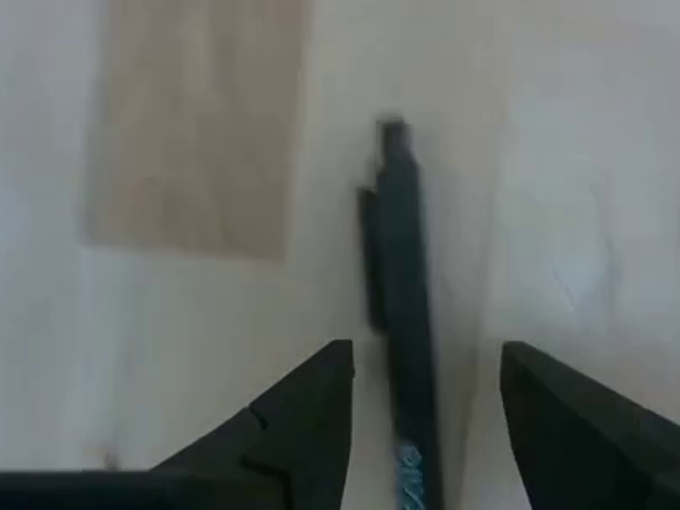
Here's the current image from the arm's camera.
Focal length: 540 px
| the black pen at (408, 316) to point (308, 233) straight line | 2.8 centimetres. |
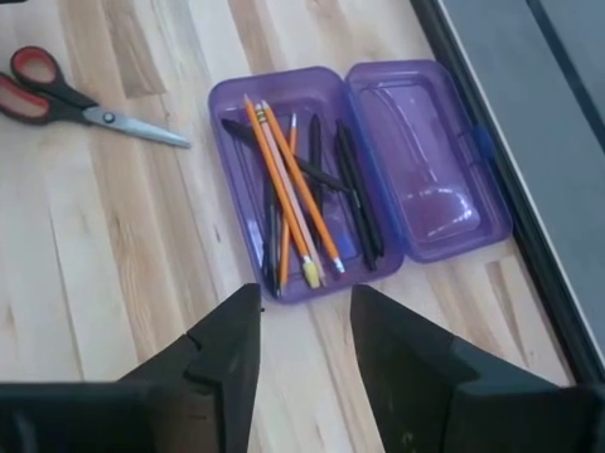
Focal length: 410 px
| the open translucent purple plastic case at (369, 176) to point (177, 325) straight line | 22.9 centimetres. |
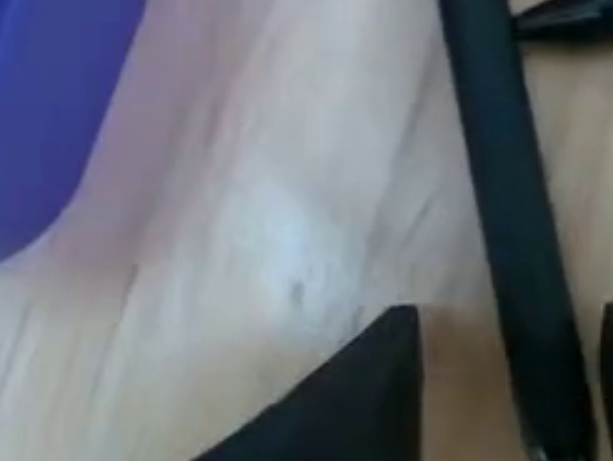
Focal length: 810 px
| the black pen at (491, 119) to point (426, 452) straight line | 4.7 centimetres. |
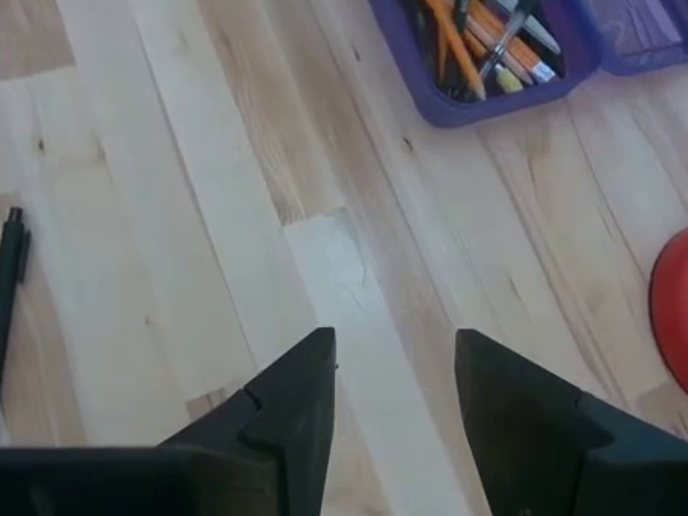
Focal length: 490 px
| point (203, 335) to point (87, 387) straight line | 6.7 centimetres. |
